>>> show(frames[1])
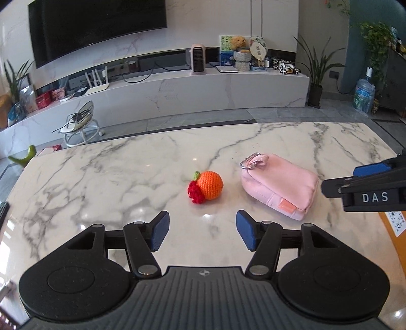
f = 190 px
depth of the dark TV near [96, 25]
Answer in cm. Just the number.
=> 95
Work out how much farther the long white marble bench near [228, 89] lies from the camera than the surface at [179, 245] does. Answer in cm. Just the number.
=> 113
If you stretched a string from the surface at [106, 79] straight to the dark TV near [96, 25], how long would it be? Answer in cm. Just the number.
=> 49
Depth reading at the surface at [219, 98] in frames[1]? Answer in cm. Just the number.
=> 141
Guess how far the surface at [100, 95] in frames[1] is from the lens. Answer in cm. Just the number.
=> 120
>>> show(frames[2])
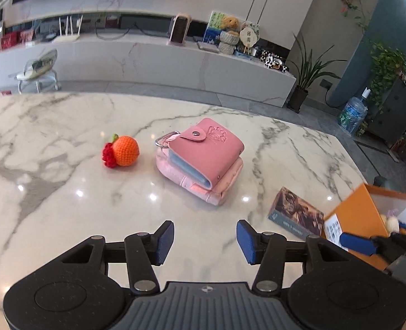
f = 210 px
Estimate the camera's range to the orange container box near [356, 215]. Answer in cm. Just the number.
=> 23
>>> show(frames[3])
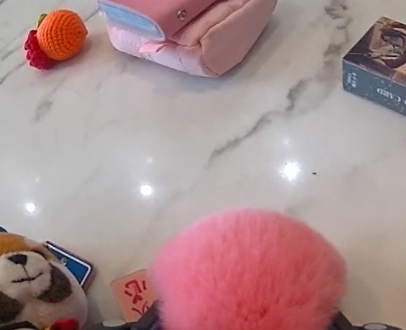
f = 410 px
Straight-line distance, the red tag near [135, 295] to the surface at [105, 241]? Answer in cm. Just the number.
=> 4
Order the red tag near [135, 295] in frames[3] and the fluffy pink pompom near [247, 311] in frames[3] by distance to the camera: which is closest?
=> fluffy pink pompom
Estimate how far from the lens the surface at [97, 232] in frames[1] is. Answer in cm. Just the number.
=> 8
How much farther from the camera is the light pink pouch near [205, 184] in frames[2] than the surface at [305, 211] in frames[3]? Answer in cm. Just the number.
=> 5
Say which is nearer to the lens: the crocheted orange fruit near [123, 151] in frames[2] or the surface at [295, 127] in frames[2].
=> crocheted orange fruit near [123, 151] in frames[2]
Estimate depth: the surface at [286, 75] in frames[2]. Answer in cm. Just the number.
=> 148
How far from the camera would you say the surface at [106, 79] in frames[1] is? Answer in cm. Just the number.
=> 128
